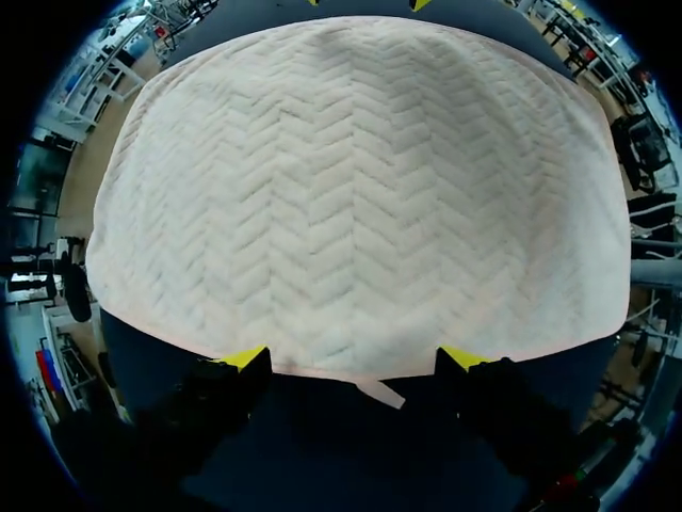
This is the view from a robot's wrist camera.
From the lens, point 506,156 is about 5.0 inches away.
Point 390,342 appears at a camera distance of 5.1 inches.
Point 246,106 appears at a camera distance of 5.2 inches.
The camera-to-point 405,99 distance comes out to 5.1 inches.
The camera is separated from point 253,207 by 5.2 inches.
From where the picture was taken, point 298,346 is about 5.2 inches away.
